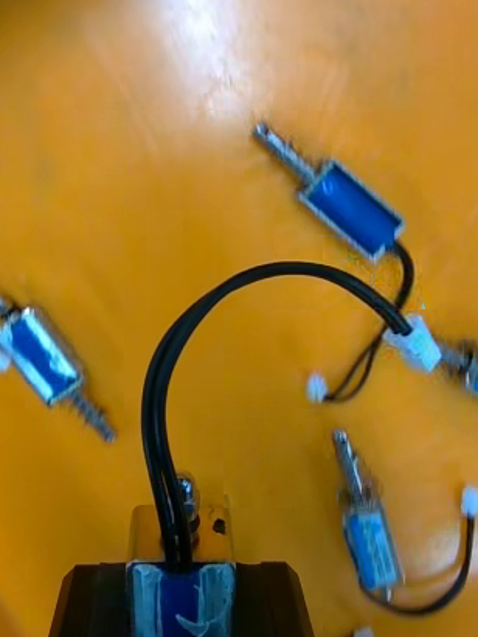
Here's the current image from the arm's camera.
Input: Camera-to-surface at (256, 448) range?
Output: 21.2cm
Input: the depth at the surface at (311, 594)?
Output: 22.7cm
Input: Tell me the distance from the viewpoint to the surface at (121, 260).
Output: 19.4cm
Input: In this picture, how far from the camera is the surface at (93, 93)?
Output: 18.0cm
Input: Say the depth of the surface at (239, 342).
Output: 20.2cm
